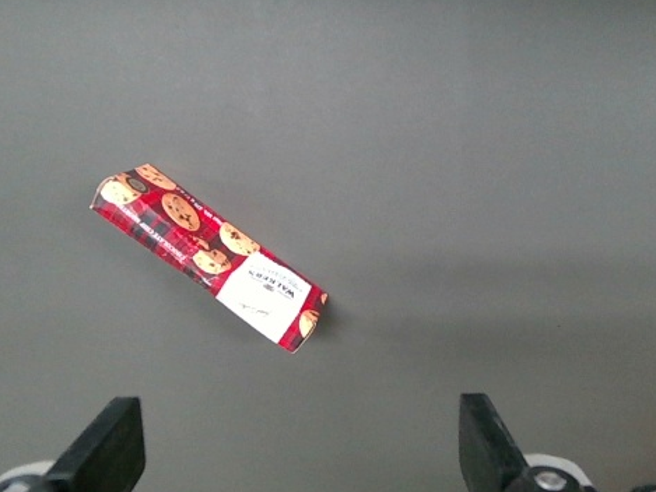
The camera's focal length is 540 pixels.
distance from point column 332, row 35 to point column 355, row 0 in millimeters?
39
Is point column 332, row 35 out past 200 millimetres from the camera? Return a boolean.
true
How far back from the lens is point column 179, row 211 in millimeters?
508
